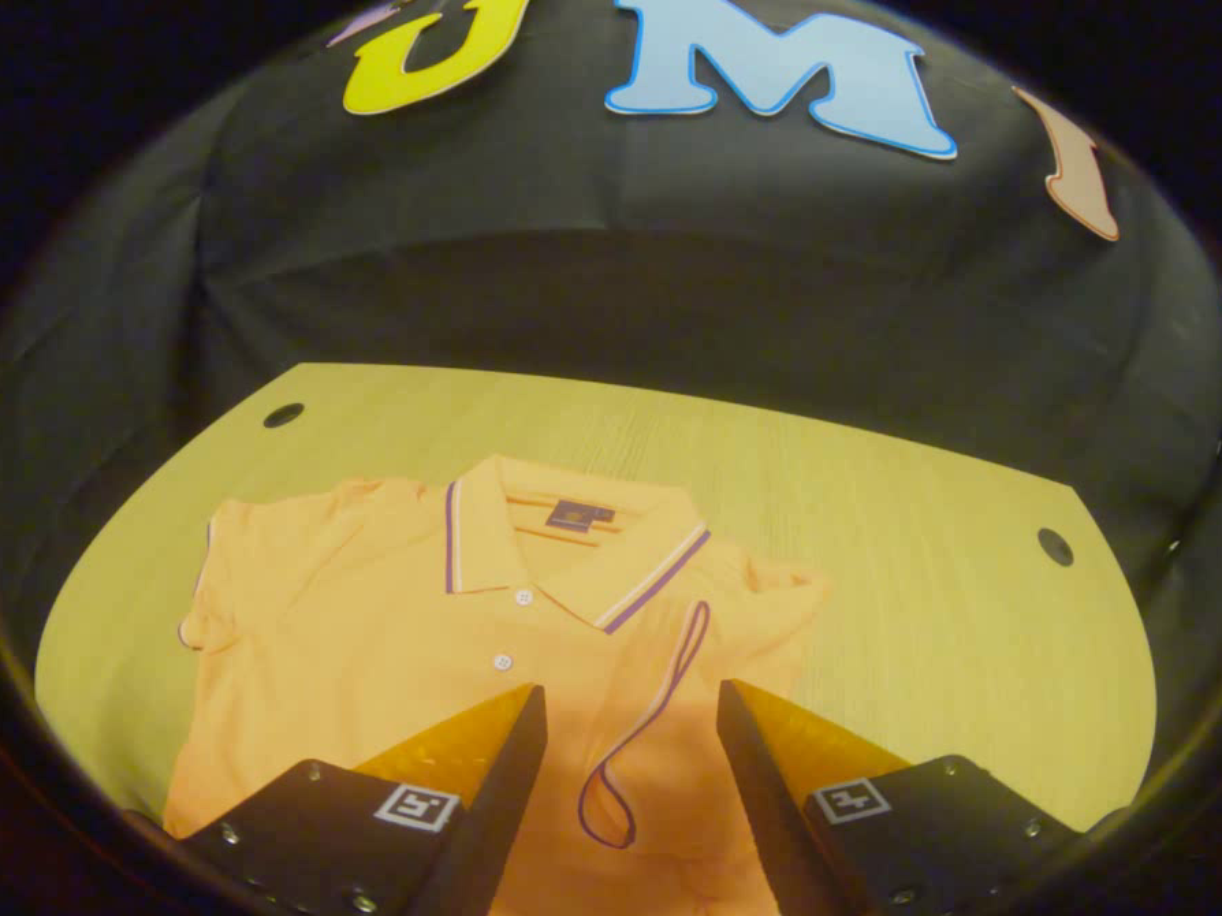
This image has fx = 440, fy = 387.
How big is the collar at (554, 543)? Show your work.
True size ≈ 14.9 cm
Edges: (446, 524), (679, 567)
Apparent size = √((679 - 446)² + (567 - 524)²) = 237 px
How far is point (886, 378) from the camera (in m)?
0.386
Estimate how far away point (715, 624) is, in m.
0.210
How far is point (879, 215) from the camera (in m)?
0.273
